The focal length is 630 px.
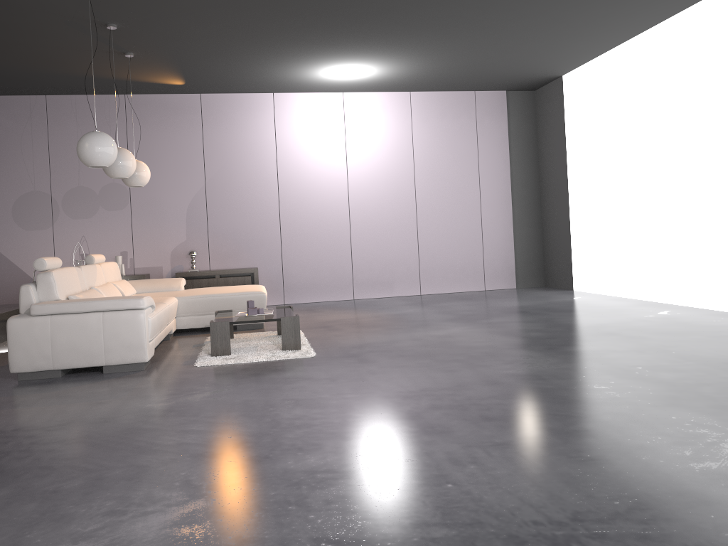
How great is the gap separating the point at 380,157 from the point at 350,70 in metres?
1.62

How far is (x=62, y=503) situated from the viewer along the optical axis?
2.20 metres

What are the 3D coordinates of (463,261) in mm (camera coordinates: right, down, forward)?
(1480, 300, 9395)

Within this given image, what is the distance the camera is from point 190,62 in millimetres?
7222

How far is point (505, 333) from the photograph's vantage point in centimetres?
541

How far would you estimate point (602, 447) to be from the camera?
2.48m

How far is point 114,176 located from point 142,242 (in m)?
2.89

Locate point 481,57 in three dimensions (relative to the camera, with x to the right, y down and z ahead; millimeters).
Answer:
(1434, -2242, 7677)

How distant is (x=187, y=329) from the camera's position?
6.75 metres

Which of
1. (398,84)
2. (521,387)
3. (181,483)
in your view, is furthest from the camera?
(398,84)

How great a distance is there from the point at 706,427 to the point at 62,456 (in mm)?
2749

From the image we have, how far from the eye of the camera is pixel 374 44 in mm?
6921

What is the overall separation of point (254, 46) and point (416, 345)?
3764 mm

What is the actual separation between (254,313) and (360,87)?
4.64m

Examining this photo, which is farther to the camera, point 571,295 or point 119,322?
point 571,295

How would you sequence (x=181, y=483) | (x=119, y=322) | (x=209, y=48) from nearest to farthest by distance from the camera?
1. (x=181, y=483)
2. (x=119, y=322)
3. (x=209, y=48)

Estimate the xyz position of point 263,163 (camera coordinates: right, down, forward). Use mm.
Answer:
(-1418, -1100, 8875)

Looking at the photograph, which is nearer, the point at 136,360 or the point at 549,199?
the point at 136,360

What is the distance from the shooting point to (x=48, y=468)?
257 centimetres

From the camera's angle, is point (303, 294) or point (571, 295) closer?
point (571, 295)

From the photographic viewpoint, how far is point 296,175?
896 cm

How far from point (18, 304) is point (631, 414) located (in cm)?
713

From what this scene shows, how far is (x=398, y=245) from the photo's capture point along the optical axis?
9.22 metres
